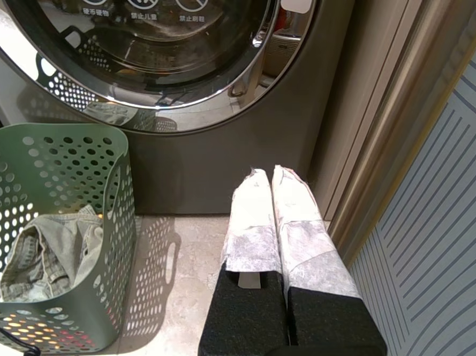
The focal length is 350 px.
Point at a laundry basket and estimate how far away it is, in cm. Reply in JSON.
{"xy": [41, 169], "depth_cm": 72.1}
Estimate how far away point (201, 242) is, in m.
0.851
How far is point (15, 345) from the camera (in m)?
0.595
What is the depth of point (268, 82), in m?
0.599
